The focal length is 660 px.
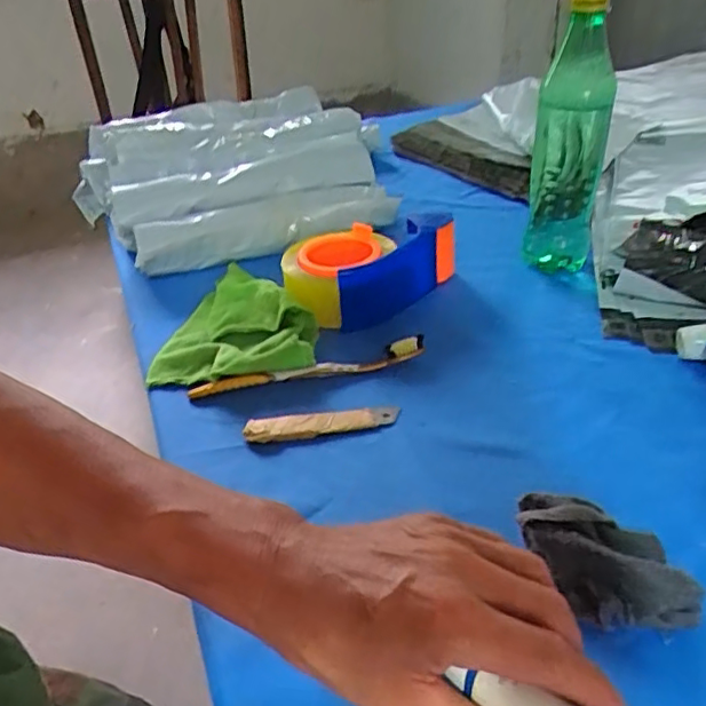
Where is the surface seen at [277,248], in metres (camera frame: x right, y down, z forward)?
(-0.076, -0.105, 0.664)

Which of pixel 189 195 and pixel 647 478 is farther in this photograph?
pixel 189 195

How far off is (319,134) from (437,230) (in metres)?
0.24

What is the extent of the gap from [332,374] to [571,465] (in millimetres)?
191

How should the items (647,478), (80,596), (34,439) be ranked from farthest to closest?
(80,596) → (647,478) → (34,439)

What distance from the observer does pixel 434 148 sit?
927 mm

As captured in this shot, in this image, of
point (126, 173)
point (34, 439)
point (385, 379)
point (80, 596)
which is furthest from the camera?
point (80, 596)

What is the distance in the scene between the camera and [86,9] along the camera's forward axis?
138.3cm

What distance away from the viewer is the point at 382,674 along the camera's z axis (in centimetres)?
26.7

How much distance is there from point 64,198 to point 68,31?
57.8 centimetres

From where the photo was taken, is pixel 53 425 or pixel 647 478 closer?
pixel 53 425

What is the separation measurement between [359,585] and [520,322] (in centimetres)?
34.7

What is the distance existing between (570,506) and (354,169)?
0.49 metres

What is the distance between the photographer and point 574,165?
607 millimetres

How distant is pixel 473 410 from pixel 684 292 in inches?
9.00

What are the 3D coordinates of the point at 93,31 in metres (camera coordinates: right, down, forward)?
(-0.566, -0.701, 1.437)

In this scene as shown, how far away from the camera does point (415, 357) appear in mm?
528

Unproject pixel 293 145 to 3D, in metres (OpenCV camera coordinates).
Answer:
(-0.068, -0.238, 0.757)

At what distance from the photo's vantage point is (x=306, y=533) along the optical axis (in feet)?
1.00

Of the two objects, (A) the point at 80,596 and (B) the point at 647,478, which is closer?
(B) the point at 647,478

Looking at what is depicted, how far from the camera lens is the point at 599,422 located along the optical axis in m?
0.46

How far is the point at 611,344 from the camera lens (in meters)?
0.53

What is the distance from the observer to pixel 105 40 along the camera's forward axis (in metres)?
1.45
